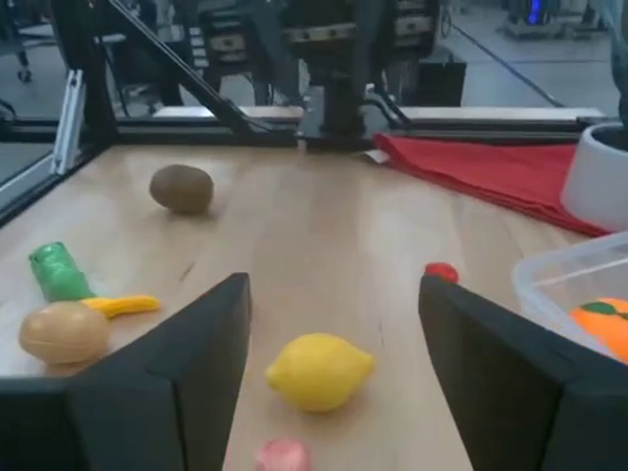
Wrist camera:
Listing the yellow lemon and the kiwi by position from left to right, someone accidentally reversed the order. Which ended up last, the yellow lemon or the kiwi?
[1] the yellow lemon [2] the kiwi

[2] the kiwi

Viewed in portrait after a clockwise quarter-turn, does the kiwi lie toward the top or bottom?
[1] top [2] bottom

[1] top

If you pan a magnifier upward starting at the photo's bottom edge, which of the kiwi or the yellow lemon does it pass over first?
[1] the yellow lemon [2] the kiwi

[1] the yellow lemon

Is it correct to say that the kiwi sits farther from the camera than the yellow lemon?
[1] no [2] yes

[2] yes

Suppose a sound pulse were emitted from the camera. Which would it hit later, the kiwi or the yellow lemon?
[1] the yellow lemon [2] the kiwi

[2] the kiwi

